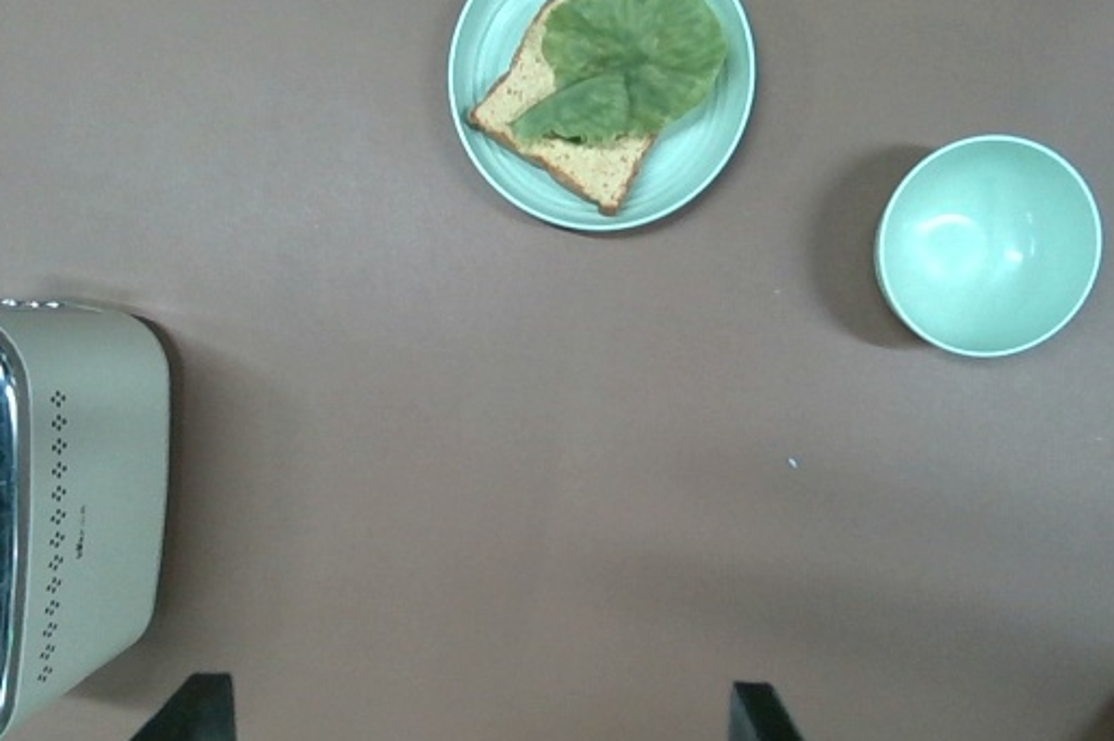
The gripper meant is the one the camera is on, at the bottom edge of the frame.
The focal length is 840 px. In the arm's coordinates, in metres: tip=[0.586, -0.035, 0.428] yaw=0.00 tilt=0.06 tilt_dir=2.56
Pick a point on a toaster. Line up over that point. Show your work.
Toaster: pixel (1, 423)
Going straight down, the gripper lands at: (550, 463)
Gap right in the image ≈ -0.277 m
Gap up in the image ≈ 0.044 m
Image right, in the arm's axes = (cos(yaw), sin(yaw)) = (cos(0.00), sin(0.00)) = (1.000, 0.000)
Image up, in the arm's axes = (-sin(yaw), cos(yaw)) = (0.000, 1.000)
Move = gap right · image right + gap up · image up = -0.277 · (1.000, 0.000) + 0.044 · (0.000, 1.000) = (-0.277, 0.044) m
New position = tip + move = (0.586, -0.035) + (-0.277, 0.044) = (0.309, 0.009) m
Distance to move = √((-0.277)² + 0.044²) = 0.280 m
Lined up already (within 0.02 m)? 0.280 ≥ 0.02, so no
